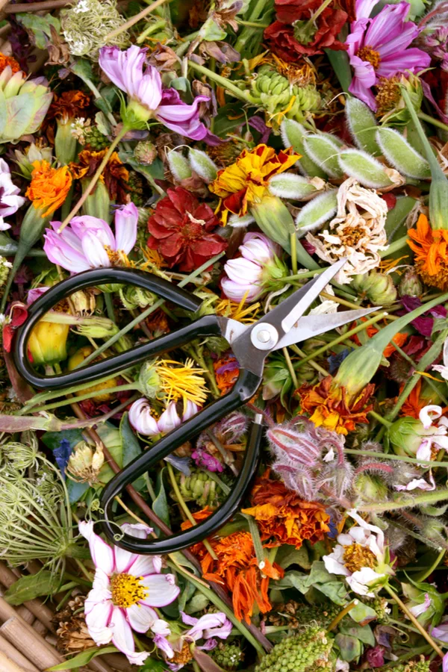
[INFO] length (the pink cosmos flower at pixel (125, 591)): 73 millimeters
[INFO] the brown stem at pixel (167, 531) span across: 4 millimeters
[INFO] lens-to-scissors at pixel (244, 387) distance: 512 millimeters
[INFO] true length of the brown stem at pixel (167, 531): 169 millimeters
[INFO] breadth of the green seed pod at pixel (362, 125): 15 millimeters
